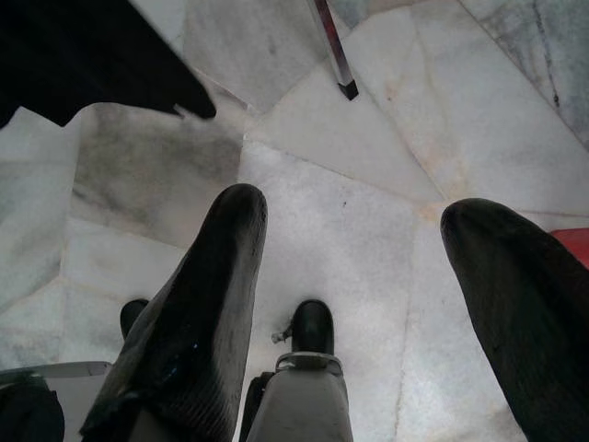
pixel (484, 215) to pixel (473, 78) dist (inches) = 26
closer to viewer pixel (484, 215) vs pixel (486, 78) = pixel (484, 215)
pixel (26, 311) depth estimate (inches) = 26
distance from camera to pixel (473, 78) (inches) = 25
